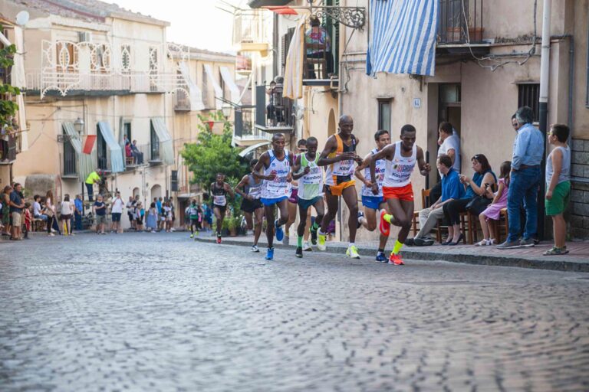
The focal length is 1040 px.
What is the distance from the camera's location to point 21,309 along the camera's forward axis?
9977 mm

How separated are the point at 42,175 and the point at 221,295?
40.2 metres

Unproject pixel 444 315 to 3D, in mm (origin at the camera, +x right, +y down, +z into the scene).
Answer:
(1261, 1003, 8781)

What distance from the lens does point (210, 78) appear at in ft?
216

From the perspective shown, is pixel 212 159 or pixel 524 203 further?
pixel 212 159

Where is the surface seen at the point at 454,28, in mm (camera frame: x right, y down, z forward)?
(2965, -3107, 19359)

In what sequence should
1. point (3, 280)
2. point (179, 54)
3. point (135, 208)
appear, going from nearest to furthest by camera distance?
1. point (3, 280)
2. point (135, 208)
3. point (179, 54)

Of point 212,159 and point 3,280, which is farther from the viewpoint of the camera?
point 212,159

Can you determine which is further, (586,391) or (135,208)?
(135,208)

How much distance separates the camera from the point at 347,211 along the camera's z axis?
2583 cm

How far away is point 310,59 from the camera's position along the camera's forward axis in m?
27.3

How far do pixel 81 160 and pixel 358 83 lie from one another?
28519 millimetres

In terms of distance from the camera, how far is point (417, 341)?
7.71 metres

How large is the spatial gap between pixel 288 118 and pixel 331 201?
20.2m

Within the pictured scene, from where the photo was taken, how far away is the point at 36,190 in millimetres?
48219

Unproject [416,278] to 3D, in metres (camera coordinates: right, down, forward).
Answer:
(1.38, 0.94, 11.88)

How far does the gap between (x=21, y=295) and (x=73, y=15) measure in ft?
145

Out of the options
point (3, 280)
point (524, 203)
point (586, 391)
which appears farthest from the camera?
point (524, 203)

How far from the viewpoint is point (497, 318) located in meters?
8.54

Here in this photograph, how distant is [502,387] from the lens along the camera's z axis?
20.6 feet

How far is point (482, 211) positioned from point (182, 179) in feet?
154

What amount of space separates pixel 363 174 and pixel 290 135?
19975 mm

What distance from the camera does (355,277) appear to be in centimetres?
1178
